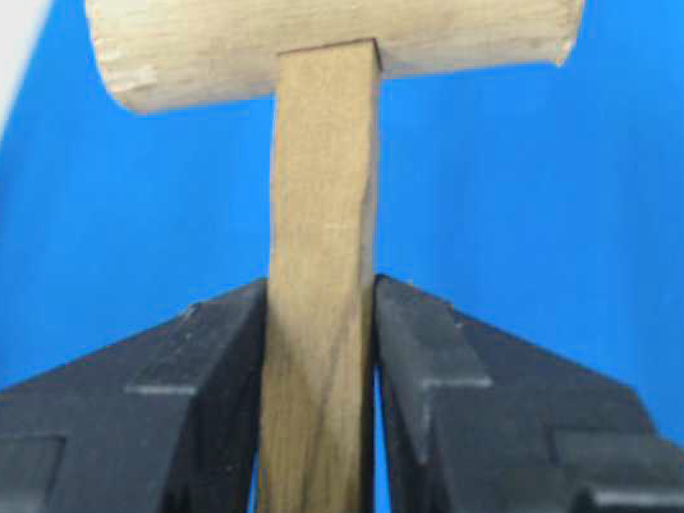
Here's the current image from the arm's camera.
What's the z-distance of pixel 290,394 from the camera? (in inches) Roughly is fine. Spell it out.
Five inches
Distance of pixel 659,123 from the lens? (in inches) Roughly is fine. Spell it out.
Twelve inches
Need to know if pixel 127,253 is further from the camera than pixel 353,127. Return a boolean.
True
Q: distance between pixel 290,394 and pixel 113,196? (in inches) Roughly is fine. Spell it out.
Nine inches
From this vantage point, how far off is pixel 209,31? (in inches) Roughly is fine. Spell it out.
Six inches
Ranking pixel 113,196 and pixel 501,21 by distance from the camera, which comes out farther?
Pixel 113,196
